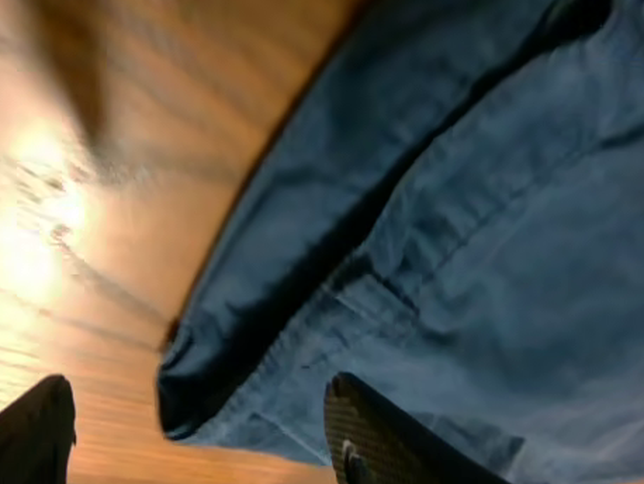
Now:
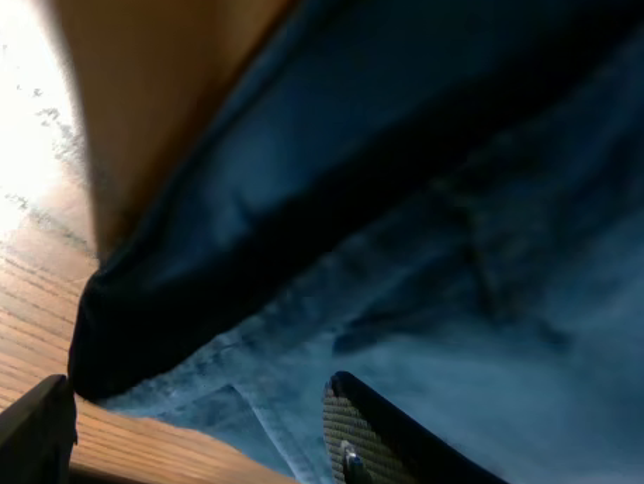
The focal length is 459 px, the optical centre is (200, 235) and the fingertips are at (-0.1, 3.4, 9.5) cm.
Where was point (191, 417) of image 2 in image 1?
[238, 440]
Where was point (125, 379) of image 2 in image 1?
[192, 425]
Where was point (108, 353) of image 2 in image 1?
[180, 409]
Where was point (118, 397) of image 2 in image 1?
[191, 437]
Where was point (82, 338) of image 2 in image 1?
[163, 406]
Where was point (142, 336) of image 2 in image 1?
[196, 394]
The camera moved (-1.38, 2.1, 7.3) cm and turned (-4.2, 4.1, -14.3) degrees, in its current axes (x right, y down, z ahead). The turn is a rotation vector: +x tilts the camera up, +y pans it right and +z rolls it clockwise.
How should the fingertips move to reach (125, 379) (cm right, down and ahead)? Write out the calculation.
In image 1: (192, 425)
Lens distortion: small
With the camera's turn undone = (192, 425) rotated by (4.2, -4.1, 14.3) degrees = (118, 377)
Parallax in x = 118 - 125 = -7 px, too small to triangulate
Estimated depth: about 10.8 cm
Right of the camera = (x - centre x) * depth / focal length = (125 - 200) * 10.8 / 459 = -1.8 cm
Down from the camera = (y - centre y) * depth / focal length = (379 - 235) * 10.8 / 459 = 3.4 cm
From the fingertips = (right, down, depth) - fingertips = (-1.8, 3.4, 10.8) - (-0.1, 3.4, 9.5) = (-1.7, 0.0, 1.3) cm
Between the fingers? maybe
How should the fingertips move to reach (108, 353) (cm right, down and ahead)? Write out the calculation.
In image 1: (180, 409)
Lens distortion: small
With the camera's turn undone = (180, 409) rotated by (4.2, -4.1, 14.3) degrees = (110, 359)
Parallax in y = 359 - 353 = 6 px, too small to triangulate
Estimated depth: about 10.8 cm
Right of the camera = (x - centre x) * depth / focal length = (108 - 200) * 10.8 / 459 = -2.2 cm
Down from the camera = (y - centre y) * depth / focal length = (353 - 235) * 10.8 / 459 = 2.8 cm
From the fingertips = (right, down, depth) - fingertips = (-2.2, 2.8, 10.8) - (-0.1, 3.4, 9.5) = (-2.1, -0.6, 1.3) cm
Between the fingers? maybe
